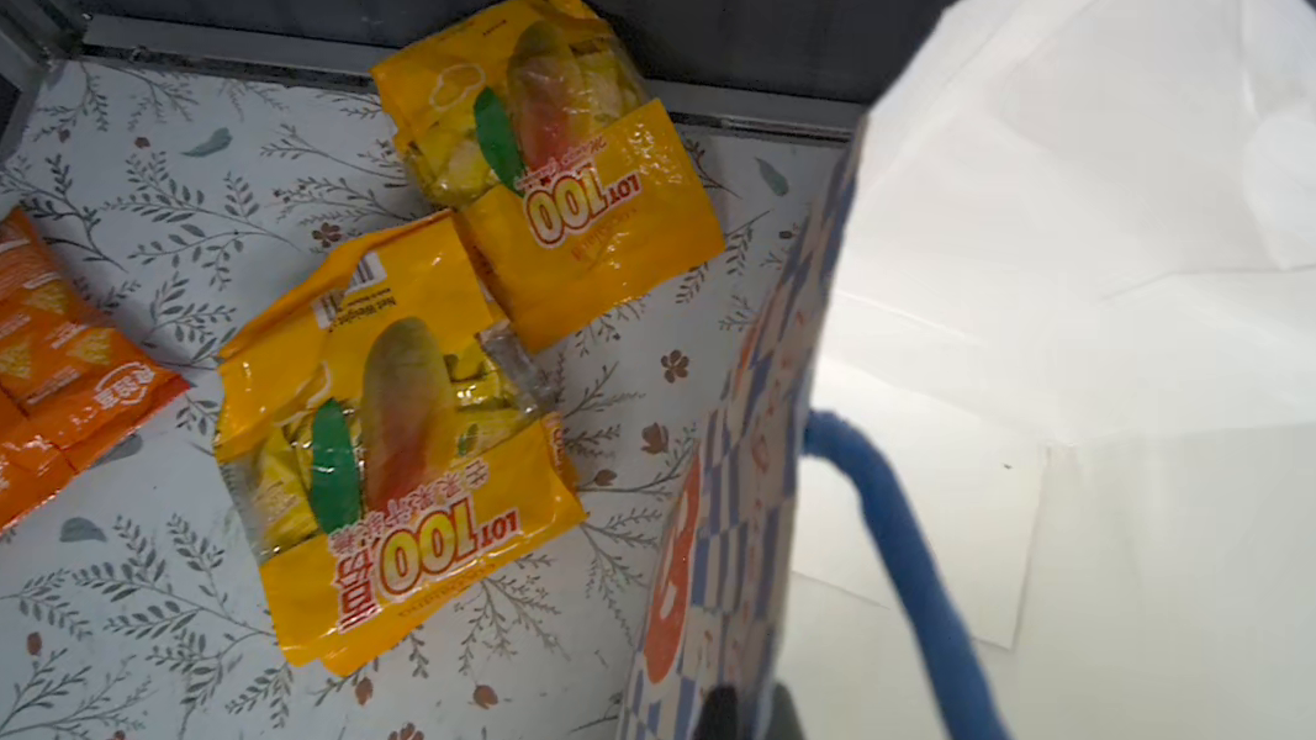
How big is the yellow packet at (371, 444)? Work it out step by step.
Physical size ≈ 16.2 cm
Edge pixels: (286, 295), (457, 594)
Apparent size = √((457 − 286)² + (594 − 295)²) = 344 px
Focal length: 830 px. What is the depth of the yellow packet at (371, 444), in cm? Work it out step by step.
Depth = focal length × physical size / apparent size = 830 × 16.2 / 344 = 39.1 cm
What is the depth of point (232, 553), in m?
0.414
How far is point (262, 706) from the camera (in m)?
0.391
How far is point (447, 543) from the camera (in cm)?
36.6
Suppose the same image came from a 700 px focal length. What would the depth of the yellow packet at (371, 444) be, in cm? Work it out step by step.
Depth = focal length × physical size / apparent size = 700 × 16.2 / 344 = 33.0 cm
